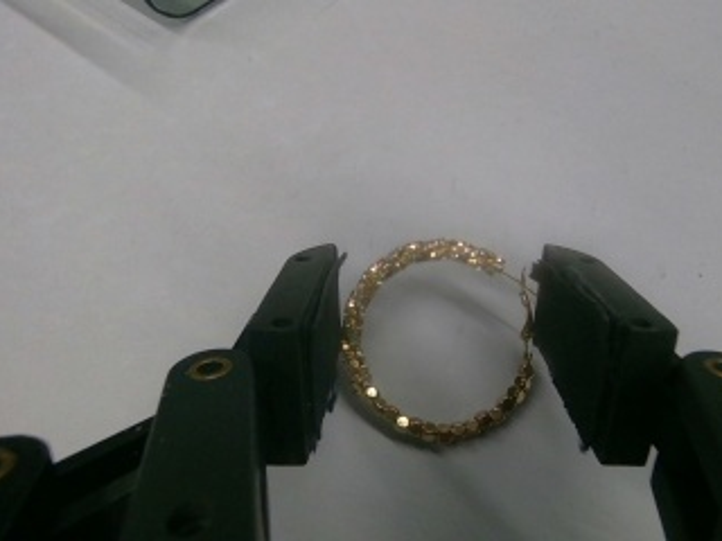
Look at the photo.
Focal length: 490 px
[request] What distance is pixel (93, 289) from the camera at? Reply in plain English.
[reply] I'd estimate 12.5 centimeters.
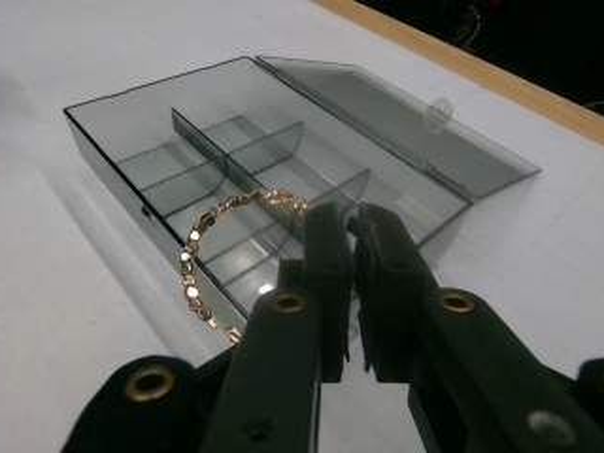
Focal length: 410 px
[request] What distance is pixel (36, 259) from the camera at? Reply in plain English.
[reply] I'd estimate 20.8 centimeters.
